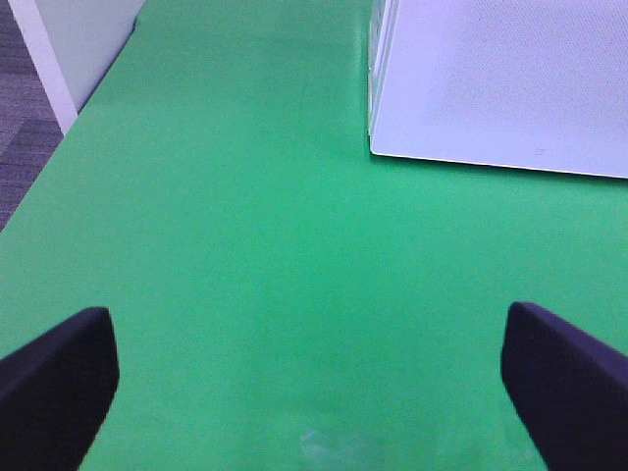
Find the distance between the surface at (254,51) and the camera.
0.722 metres.
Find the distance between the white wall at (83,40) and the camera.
0.616 metres.
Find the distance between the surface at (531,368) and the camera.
0.109 metres.
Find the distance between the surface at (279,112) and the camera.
0.621 metres.
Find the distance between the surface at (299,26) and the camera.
0.780 metres.
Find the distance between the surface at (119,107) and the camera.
0.614 metres.
